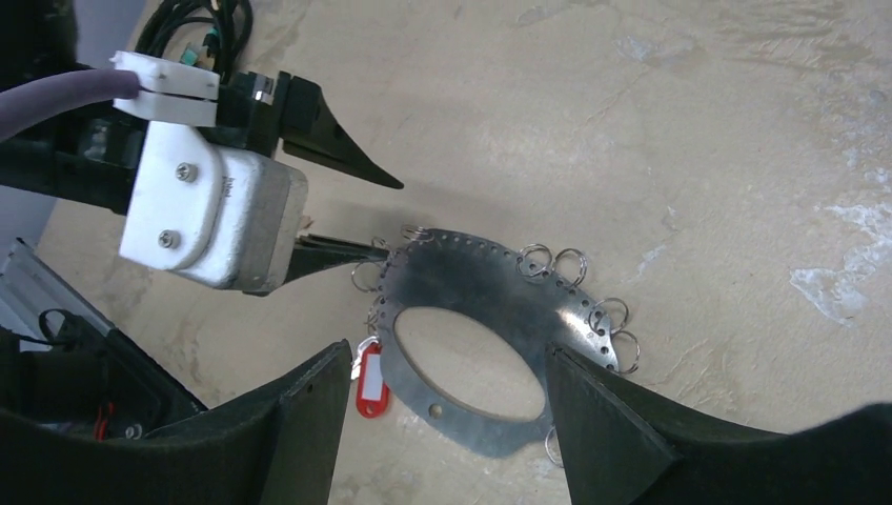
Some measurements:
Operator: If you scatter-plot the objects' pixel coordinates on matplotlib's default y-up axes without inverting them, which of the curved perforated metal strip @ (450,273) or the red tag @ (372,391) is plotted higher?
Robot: the red tag
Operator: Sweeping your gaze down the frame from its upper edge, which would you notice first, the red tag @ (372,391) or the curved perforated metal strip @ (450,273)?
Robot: the curved perforated metal strip
